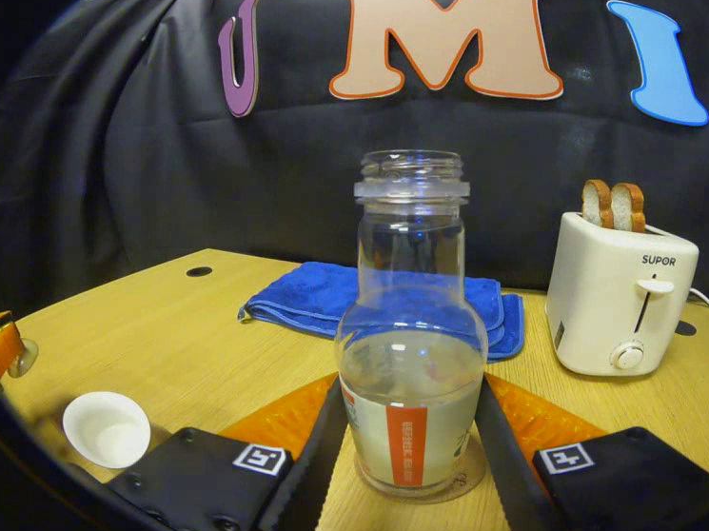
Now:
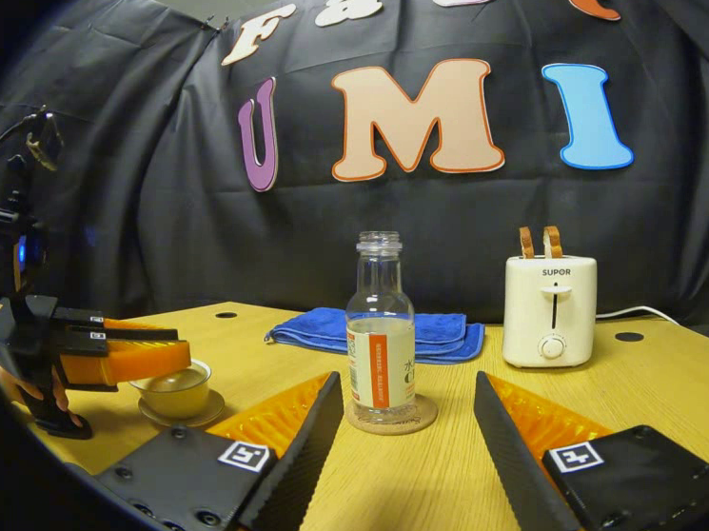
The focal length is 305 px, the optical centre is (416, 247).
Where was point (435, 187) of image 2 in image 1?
[470, 112]
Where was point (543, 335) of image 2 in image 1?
[622, 340]
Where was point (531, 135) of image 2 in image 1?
[596, 68]
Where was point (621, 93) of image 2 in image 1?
[695, 49]
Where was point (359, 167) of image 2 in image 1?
[366, 82]
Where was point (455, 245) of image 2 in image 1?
[491, 191]
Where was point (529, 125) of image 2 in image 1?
[594, 56]
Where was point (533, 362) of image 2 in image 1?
[598, 369]
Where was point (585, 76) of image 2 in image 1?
[656, 22]
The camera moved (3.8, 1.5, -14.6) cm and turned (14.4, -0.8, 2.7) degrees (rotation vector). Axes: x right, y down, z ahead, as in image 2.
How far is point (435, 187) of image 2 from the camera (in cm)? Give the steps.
Match in image 1: (470, 112)
Lens distortion: too large to triangulate
Depth ≈ 57.3 cm
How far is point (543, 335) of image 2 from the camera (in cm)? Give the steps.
Match in image 1: (622, 340)
Lens distortion: too large to triangulate
Depth ≈ 33.0 cm
